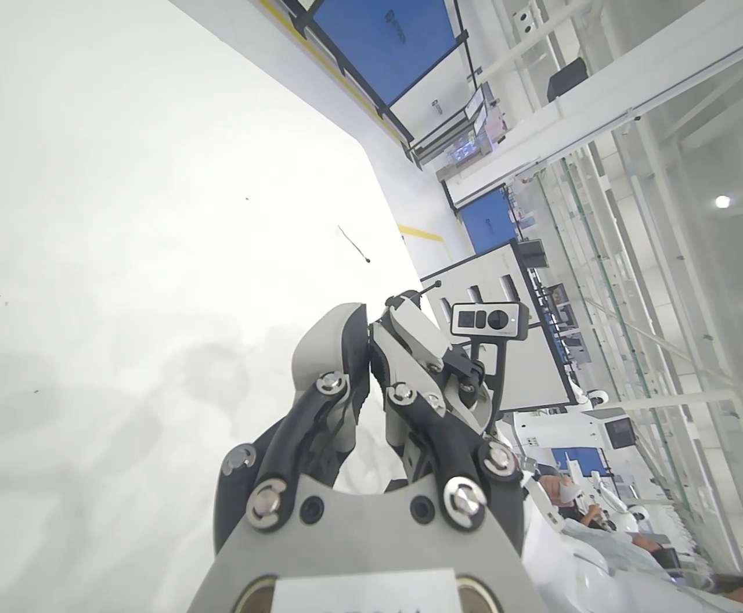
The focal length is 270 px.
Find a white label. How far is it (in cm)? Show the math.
Location: (419, 590)
Edge pixels: (274, 590), (457, 590)
Size in the image = 457 - 274 = 183 px
Actual size: about 3.3 cm
Depth = focal length * actual size / size in the image = 270 * 3.3 / 183 = 4.9 cm
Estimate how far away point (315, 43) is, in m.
2.12
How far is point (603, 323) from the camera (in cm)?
374.0
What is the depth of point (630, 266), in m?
3.39
